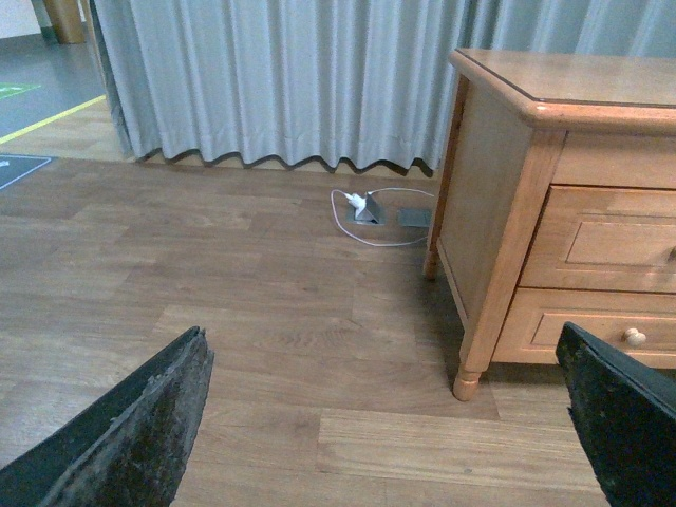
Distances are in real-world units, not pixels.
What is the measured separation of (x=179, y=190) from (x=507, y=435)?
4.004 ft

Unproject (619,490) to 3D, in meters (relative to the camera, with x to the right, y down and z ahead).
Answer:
(0.054, 0.044, 0.080)

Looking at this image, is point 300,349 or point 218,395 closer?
point 218,395

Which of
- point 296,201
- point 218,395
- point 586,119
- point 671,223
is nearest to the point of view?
point 586,119

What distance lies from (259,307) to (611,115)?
734 mm

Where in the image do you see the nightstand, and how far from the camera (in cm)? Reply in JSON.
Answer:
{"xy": [507, 211], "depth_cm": 51.9}

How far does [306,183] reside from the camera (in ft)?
4.953

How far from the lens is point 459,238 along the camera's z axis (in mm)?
777

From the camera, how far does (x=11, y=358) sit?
0.801m

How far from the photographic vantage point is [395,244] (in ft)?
3.878

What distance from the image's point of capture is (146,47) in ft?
4.459

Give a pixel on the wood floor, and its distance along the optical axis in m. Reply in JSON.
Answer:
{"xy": [212, 275], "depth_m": 1.038}

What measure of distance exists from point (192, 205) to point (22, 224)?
47.8 cm

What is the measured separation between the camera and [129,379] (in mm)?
77

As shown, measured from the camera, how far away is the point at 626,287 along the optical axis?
57.5cm

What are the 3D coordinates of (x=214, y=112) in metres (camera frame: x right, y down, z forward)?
(-0.442, -0.530, 1.511)

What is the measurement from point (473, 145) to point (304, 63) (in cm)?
93.9

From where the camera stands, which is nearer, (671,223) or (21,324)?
(671,223)

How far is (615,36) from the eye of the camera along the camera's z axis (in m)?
1.309
